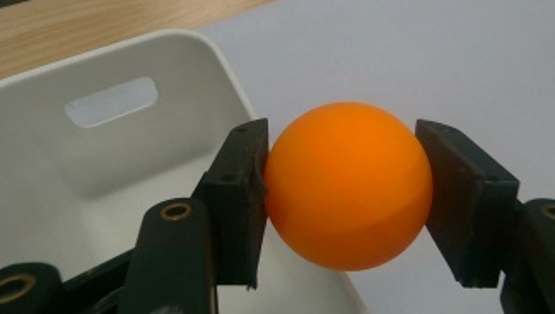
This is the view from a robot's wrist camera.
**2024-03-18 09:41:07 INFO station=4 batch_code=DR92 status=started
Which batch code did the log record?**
DR92

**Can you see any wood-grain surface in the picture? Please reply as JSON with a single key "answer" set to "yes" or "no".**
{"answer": "yes"}

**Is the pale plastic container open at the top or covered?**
The container is open at the top.

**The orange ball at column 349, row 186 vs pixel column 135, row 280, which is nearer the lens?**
pixel column 135, row 280

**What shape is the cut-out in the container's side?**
It is an elongated slot with rounded ends.

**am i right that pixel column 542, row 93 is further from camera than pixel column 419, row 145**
yes

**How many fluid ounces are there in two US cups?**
Two US cups hold 16 US fluid ounces.

